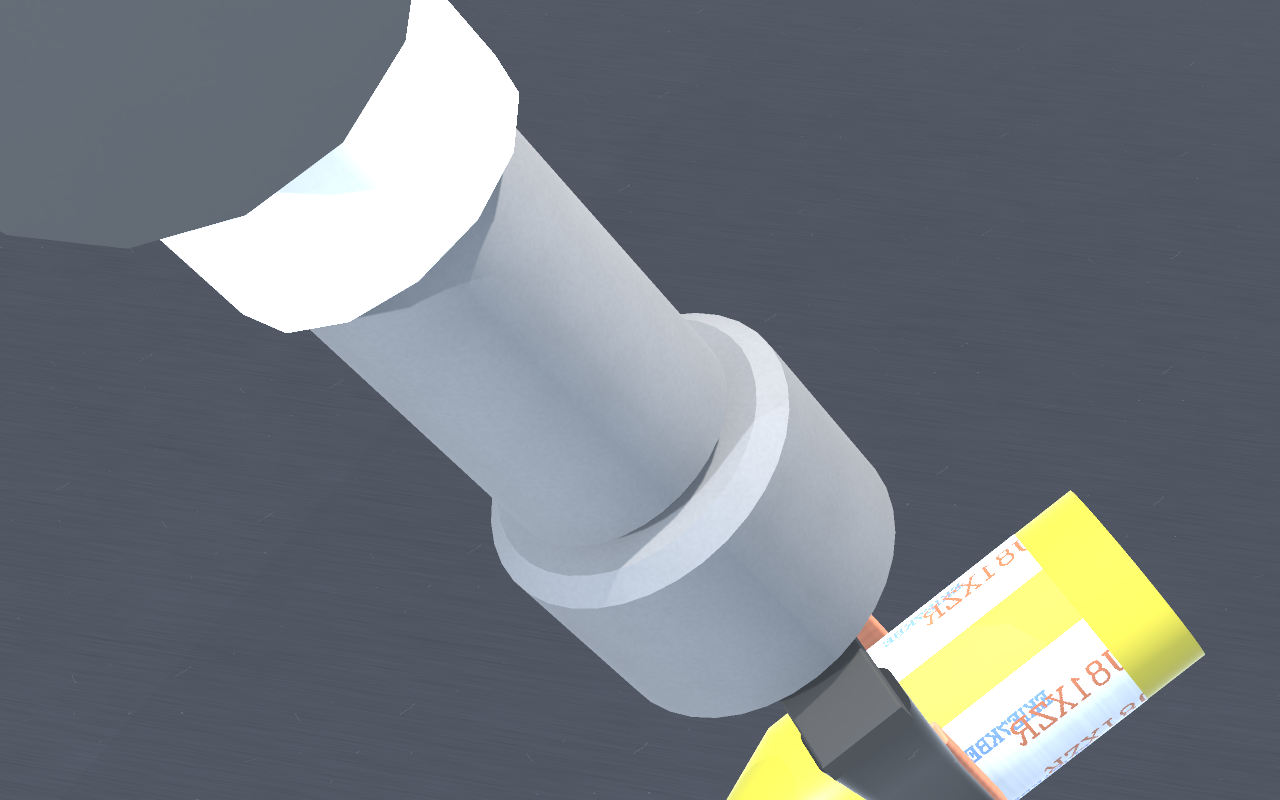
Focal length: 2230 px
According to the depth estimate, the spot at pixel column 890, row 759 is 406 mm from the camera.
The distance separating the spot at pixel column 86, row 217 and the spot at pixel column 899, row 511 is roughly 1464 mm.
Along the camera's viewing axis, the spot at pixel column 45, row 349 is 1883 mm out.
